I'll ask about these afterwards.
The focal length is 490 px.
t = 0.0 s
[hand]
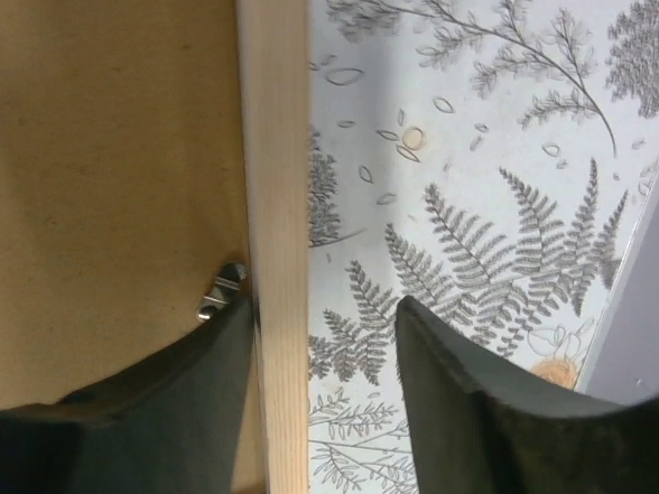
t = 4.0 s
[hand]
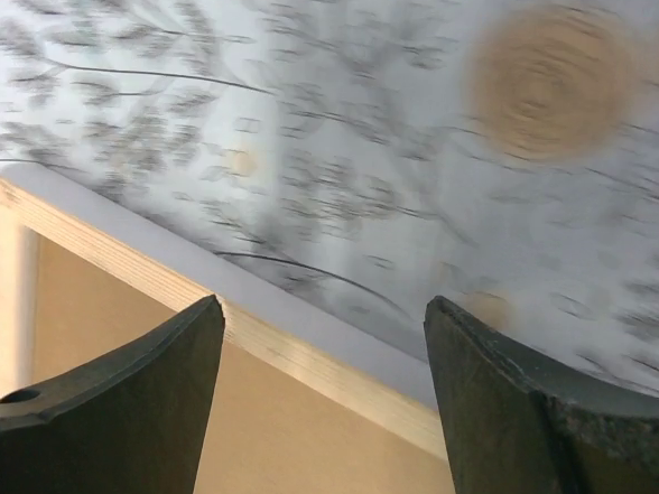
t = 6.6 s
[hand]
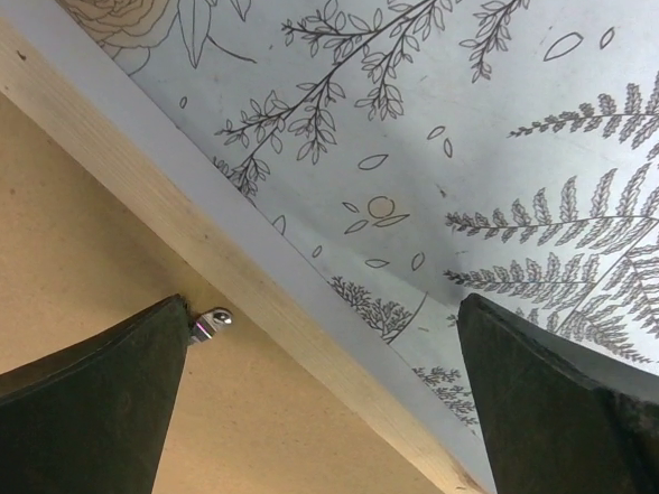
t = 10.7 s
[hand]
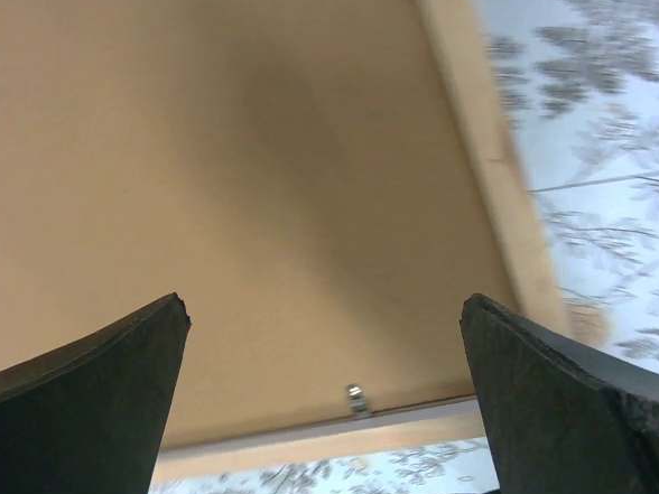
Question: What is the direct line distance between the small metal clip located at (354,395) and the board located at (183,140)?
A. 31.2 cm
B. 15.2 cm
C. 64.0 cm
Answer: B

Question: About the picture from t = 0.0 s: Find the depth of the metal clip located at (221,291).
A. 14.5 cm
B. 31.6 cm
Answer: A

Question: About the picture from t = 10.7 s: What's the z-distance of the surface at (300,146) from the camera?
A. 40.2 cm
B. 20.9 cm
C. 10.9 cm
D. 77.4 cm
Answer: B

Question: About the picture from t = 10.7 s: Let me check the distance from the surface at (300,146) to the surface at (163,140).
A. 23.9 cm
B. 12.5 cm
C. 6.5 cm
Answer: C

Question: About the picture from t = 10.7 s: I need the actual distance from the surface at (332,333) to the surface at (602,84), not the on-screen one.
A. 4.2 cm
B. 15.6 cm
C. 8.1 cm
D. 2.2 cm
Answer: B

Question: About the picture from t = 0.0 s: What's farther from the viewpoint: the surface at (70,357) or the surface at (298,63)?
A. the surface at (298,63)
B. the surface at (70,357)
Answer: B

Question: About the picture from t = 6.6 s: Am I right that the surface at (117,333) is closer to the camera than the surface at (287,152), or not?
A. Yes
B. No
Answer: A

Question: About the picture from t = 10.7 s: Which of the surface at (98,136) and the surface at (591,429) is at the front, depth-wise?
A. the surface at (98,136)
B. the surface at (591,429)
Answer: B

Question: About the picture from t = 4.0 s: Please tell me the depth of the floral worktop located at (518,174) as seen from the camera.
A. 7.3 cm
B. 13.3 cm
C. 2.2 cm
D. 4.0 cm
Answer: B

